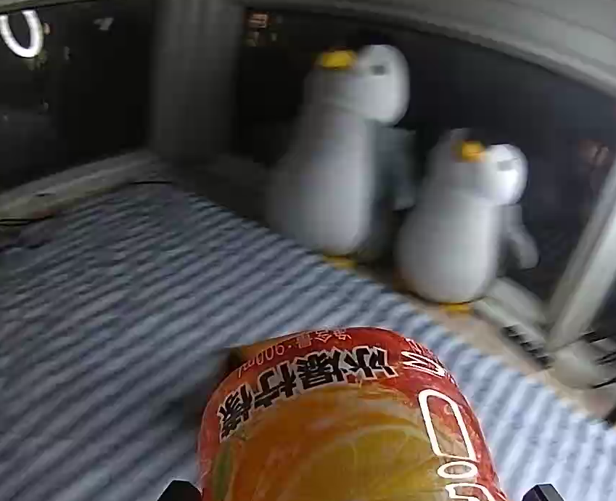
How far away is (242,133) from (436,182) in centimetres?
46.4

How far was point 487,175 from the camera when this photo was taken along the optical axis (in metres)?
0.452

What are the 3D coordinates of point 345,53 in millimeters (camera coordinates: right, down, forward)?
(36, -236, 493)

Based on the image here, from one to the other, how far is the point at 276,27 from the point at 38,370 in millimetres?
641

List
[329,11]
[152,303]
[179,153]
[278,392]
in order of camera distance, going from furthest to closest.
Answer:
[179,153]
[329,11]
[152,303]
[278,392]

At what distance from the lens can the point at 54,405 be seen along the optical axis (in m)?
0.317

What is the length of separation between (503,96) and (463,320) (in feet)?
0.965

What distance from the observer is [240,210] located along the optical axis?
2.193 ft

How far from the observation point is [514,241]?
1.552 ft

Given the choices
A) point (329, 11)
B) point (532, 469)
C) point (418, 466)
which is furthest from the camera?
point (329, 11)

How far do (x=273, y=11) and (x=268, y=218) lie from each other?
387 millimetres

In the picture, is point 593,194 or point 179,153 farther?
point 179,153

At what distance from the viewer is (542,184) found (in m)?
0.515

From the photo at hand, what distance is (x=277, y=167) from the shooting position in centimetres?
62.6

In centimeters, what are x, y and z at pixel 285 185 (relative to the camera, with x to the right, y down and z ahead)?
(-3.1, -8.8, 59.7)

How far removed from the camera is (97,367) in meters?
0.362

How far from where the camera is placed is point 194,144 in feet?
2.810

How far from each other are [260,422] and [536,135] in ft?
1.764

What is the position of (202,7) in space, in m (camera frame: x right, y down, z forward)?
(-0.199, -0.456, 0.723)

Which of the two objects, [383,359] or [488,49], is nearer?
[383,359]

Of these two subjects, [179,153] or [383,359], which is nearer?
[383,359]

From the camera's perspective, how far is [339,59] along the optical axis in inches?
19.41

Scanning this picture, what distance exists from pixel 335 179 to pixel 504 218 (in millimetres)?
204
